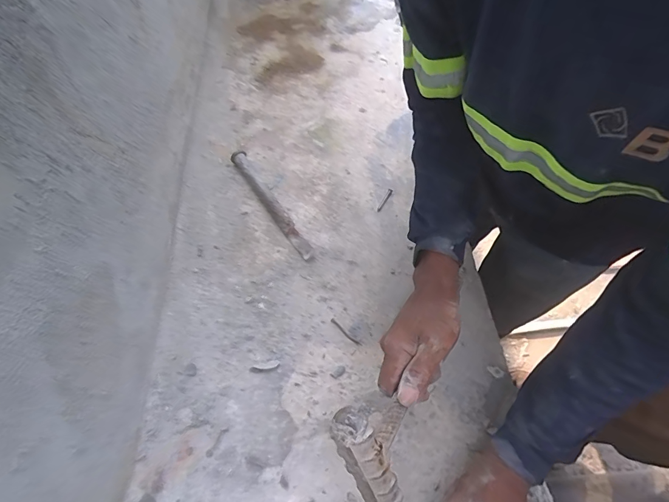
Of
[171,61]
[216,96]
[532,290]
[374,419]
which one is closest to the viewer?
[374,419]

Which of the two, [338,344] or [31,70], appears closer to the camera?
[31,70]

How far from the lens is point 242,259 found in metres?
0.55

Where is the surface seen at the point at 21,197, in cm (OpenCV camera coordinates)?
(-23.0, -3.9, 26.5)

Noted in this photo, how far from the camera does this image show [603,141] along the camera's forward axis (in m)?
0.26

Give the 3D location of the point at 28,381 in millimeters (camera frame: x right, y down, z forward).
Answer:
(-221, 94, 260)

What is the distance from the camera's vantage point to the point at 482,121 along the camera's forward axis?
0.34 m

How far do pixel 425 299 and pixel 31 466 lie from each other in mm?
345

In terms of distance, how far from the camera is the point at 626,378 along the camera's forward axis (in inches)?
12.89

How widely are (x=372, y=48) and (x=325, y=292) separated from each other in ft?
1.95

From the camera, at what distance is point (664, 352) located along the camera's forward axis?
31.2cm

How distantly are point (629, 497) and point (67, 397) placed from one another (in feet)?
4.61

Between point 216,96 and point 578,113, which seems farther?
point 216,96

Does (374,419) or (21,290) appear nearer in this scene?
(21,290)

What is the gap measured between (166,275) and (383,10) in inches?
31.79

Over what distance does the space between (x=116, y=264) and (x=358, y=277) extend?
312mm

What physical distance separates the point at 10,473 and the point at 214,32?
0.85 metres

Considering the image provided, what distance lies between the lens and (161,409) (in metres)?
0.42

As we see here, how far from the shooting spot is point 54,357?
0.29 meters

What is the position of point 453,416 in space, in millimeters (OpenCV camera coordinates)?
(149, 208, 454)

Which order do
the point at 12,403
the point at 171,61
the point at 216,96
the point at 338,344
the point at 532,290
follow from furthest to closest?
the point at 216,96
the point at 532,290
the point at 171,61
the point at 338,344
the point at 12,403

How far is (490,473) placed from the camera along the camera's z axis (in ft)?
1.18

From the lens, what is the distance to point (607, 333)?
350 millimetres
